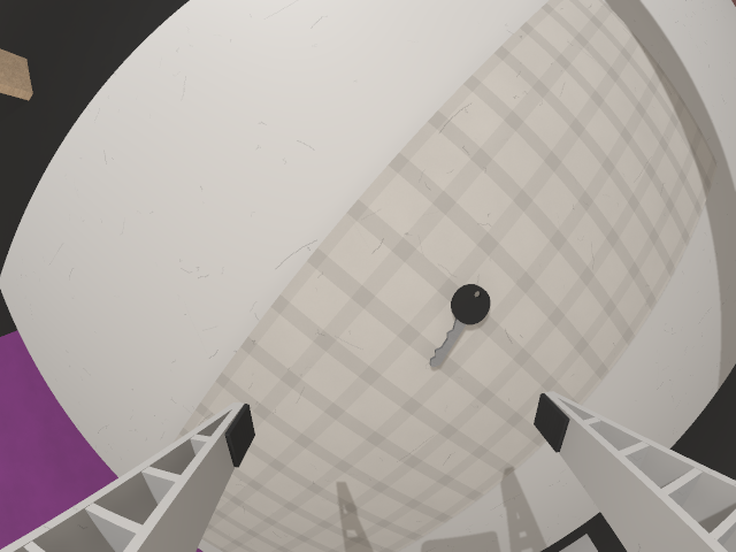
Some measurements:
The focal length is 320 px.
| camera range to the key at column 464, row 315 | 16.8 cm. |
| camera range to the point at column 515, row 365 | 17.6 cm. |
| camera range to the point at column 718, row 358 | 18.3 cm. |
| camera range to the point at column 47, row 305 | 17.6 cm. |
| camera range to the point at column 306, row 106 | 15.6 cm. |
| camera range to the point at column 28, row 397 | 23.7 cm. |
